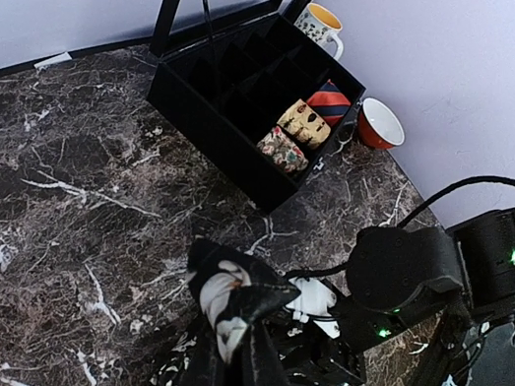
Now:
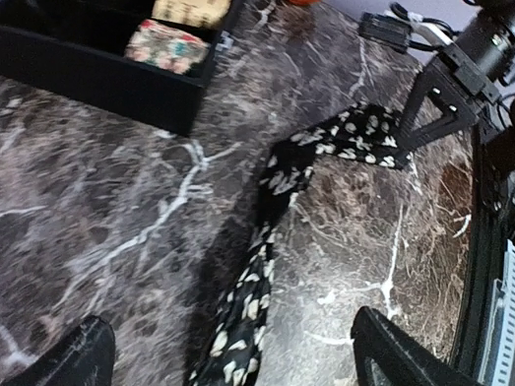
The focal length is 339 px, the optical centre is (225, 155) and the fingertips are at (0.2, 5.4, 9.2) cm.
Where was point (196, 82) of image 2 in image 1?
[295, 185]
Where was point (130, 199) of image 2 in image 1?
[219, 238]
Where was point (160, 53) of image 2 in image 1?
[279, 155]
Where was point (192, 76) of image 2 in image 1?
[294, 179]
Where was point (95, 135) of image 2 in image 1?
[208, 184]
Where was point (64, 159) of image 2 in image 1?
[184, 190]
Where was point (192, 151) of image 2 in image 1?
[267, 224]
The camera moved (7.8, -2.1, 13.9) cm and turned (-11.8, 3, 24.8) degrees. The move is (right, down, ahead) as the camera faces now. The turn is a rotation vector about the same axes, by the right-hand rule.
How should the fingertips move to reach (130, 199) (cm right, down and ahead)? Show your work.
Same point in image 1: (219, 238)
Lens distortion: small
Without the rotation = (219, 238) rotated by (11.8, -3, -24.8) degrees = (222, 167)
Parallax in x = 222 − 130 = 92 px
Pixels from centre = 222 − 225 = -3 px
Depth = (focal length × move right − pixels from centre × move ahead) / parallax = (339 × 7.8 − (-3) × 13.9) / 92 = (2644.2 − (-41.7)) / 92 = 2685.9 / 92 = 29.2 cm
Right of the camera ≈ -8.5 cm
Down from the camera ≈ 3.9 cm
Offset = (right, down, depth) − fingertips = (-8.5, 3.9, 29.2) − (0.2, 5.4, 9.2) = (-8.7, -1.5, 20.0) cm
Between the fingers? no
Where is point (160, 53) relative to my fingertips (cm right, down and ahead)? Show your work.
Same point in image 1: (279, 155)
Lens distortion: small
Without the rotation = (279, 155) rotated by (11.8, -3, -24.8) degrees = (242, 67)
Parallax in x = 242 − 160 = 82 px
Pixels from centre = 242 − 225 = 17 px
Depth = (focal length × move right − pixels from centre × move ahead) / parallax = (339 × 7.8 − 17 × 13.9) / 82 = (2644.2 − 236.3) / 82 = 2407.9 / 82 = 29.4 cm
Right of the camera ≈ -5.9 cm
Down from the camera ≈ -9.2 cm
Offset = (right, down, depth) − fingertips = (-5.9, -9.2, 29.4) − (0.2, 5.4, 9.2) = (-6.1, -14.6, 20.2) cm
Between the fingers? no
